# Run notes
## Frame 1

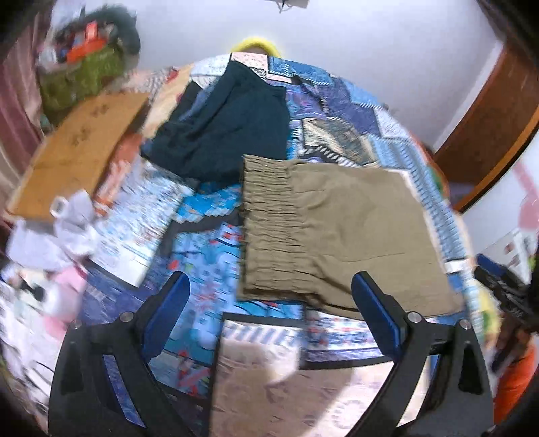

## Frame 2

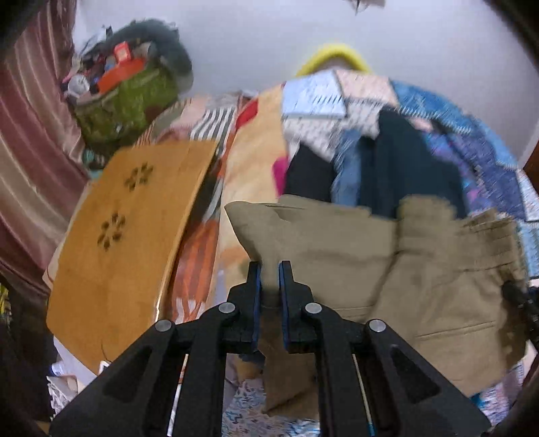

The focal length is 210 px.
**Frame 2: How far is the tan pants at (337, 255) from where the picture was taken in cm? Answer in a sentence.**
The depth is 12.6 centimeters.

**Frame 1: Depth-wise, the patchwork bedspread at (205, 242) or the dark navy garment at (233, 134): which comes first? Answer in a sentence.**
I'd say the patchwork bedspread.

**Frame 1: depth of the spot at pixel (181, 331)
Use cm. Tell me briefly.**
About 15.2 centimeters from the camera.

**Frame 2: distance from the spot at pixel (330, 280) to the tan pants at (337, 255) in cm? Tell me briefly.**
About 1.8 centimeters, straight-line.

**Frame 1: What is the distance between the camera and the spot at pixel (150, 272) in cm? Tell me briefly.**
Roughly 24.6 centimeters.

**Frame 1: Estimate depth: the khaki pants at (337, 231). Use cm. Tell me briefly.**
Maybe 19.9 centimeters.

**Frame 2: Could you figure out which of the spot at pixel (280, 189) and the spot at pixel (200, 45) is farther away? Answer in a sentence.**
The more distant is the spot at pixel (200, 45).

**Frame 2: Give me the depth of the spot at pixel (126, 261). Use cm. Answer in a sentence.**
The camera is 26.2 centimeters from the spot at pixel (126, 261).

